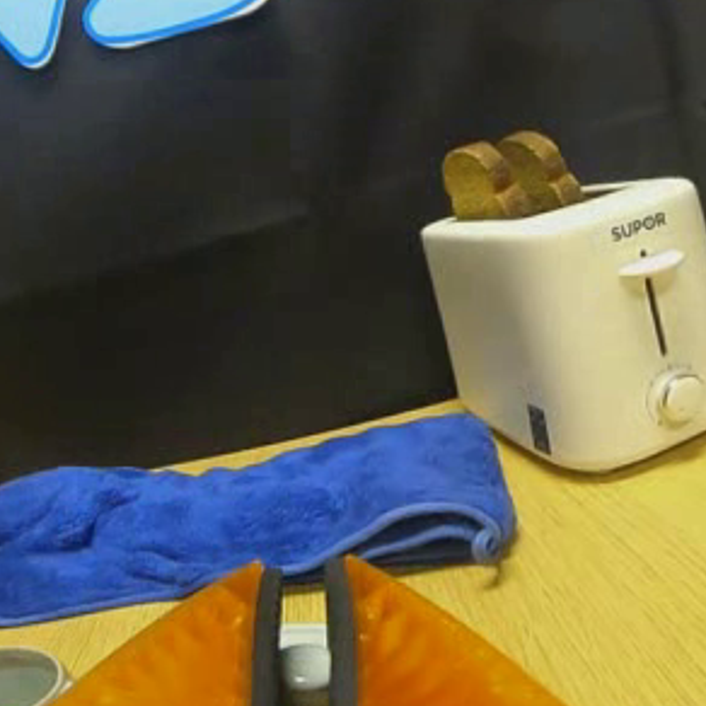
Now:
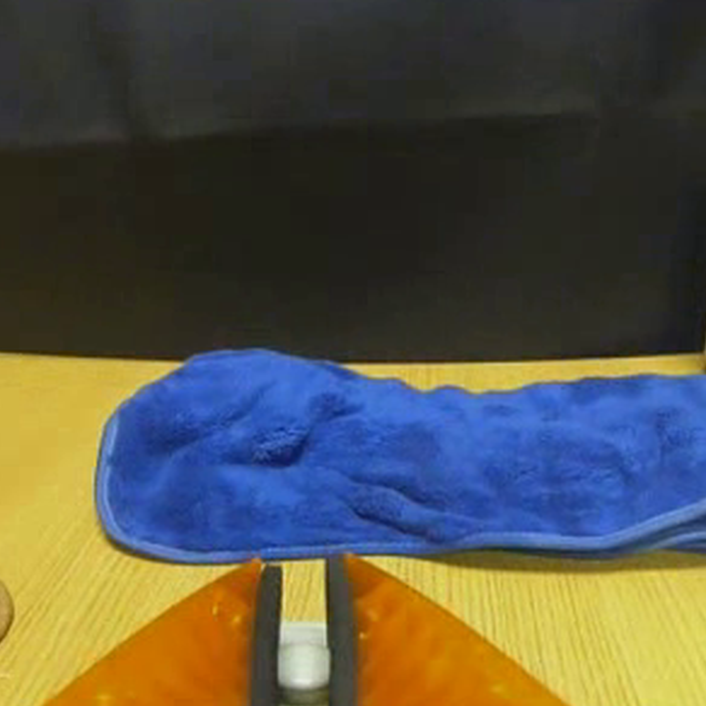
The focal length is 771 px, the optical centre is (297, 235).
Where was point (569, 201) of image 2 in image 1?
[302, 293]
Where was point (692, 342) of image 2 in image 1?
[450, 388]
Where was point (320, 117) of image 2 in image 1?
[76, 268]
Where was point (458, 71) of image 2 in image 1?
[177, 206]
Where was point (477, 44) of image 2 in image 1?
[187, 180]
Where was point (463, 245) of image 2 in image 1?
[223, 349]
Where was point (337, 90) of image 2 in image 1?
[84, 243]
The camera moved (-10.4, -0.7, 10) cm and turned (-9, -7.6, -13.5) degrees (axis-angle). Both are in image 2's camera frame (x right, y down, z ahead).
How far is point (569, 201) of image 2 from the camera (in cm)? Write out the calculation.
Match in image 1: (302, 293)
Lens distortion: too large to triangulate
Depth by eye: about 50.8 cm
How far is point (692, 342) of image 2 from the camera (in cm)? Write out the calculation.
Match in image 1: (450, 388)
Lens distortion: too large to triangulate
Depth by eye: about 51.5 cm
